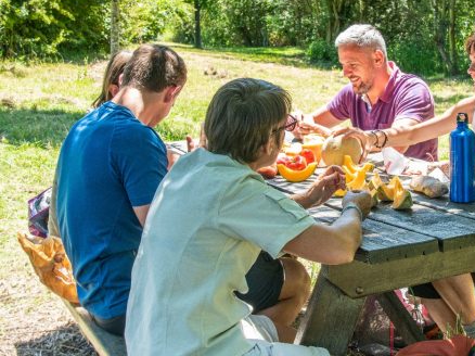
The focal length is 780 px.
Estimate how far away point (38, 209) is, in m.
3.943
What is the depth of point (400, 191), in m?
2.932
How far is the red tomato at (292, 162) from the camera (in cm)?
354.7
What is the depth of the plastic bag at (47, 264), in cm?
325.8
